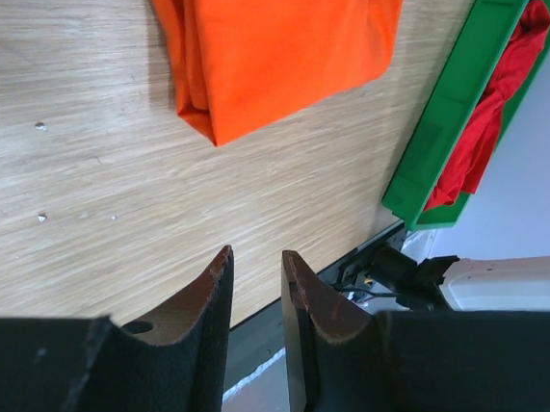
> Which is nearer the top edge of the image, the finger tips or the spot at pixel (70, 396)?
the finger tips
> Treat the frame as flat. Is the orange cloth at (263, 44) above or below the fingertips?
above
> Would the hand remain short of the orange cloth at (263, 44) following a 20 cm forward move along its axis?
no
